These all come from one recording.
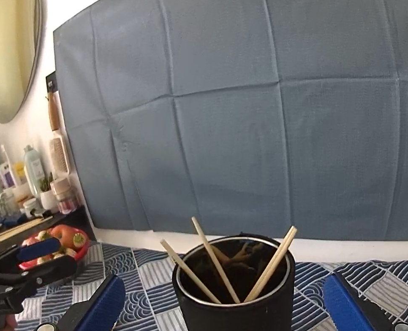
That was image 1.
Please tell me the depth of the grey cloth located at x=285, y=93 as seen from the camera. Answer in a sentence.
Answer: It's 16.5 inches away.
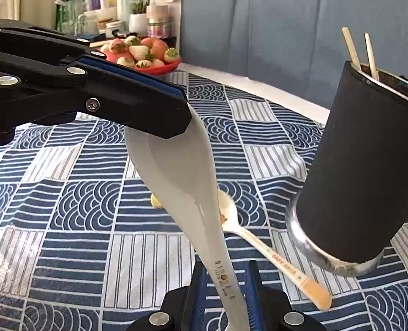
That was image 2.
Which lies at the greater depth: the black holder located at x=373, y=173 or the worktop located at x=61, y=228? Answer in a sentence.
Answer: The worktop is further.
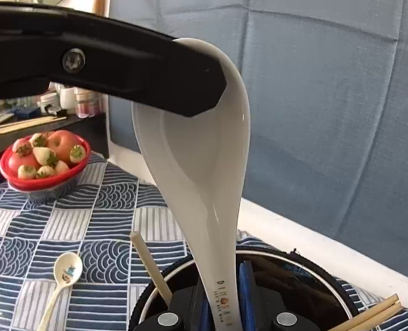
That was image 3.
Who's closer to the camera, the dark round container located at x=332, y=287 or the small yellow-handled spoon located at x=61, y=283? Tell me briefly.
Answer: The dark round container, it seems.
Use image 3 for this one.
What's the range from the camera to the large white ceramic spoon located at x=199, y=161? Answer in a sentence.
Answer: The depth is 3.1 inches.
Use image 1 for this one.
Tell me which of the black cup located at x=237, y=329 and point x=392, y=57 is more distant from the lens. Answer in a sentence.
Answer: I think point x=392, y=57.
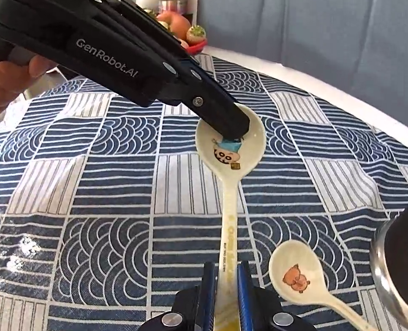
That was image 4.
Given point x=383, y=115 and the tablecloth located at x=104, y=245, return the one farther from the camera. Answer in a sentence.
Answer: Point x=383, y=115 sits farther back.
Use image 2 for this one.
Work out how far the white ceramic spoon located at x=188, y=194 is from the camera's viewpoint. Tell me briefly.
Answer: Roughly 4.2 inches from the viewpoint.
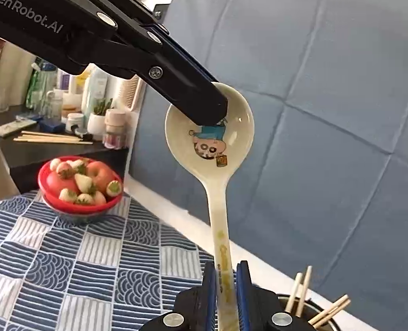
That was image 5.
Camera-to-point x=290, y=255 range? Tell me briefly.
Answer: Roughly 18.2 inches.
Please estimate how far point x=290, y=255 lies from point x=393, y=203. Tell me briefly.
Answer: Close to 8.7 inches.
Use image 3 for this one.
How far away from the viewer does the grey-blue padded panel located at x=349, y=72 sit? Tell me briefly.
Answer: 10.7 inches, roughly.
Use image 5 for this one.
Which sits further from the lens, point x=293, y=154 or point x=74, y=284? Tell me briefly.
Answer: Point x=293, y=154, I'd say.
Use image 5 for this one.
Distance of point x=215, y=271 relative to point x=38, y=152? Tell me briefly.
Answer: 24.2 inches or so.
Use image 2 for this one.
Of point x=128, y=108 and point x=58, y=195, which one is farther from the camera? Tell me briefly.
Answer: Point x=58, y=195, by depth.
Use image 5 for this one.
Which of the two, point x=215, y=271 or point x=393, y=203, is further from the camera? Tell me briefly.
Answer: Probably point x=393, y=203.
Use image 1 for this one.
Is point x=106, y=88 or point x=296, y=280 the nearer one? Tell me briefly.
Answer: Point x=296, y=280, it seems.
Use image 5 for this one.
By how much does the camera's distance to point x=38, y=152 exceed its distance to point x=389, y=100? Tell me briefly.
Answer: About 8.6 inches.
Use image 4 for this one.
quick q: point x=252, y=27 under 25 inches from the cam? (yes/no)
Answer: yes
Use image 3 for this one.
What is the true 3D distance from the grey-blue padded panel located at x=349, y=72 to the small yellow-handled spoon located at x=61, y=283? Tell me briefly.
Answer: Straight line: 17.1 inches.
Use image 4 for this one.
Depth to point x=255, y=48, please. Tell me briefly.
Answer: Roughly 19.7 inches.
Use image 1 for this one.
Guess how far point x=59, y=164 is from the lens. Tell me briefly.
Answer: Maybe 27.2 inches.
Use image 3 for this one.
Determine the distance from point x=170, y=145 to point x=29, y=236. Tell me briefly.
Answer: Around 14.7 inches, point to point.
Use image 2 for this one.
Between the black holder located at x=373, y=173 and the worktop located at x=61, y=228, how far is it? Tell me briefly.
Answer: Looks like 10.7 inches.
